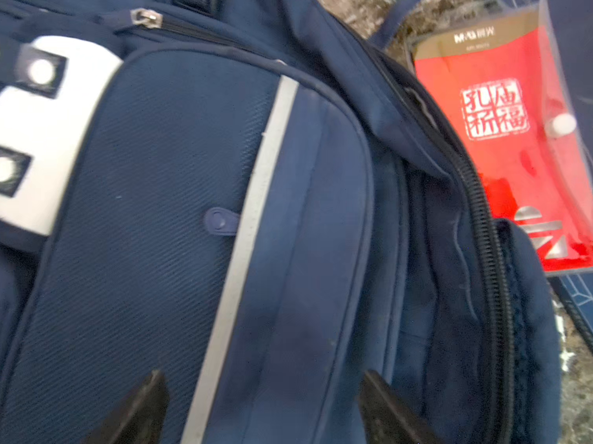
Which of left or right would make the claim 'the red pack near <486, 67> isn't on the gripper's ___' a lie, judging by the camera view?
right
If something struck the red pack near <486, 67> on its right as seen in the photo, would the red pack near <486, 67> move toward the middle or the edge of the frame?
the middle
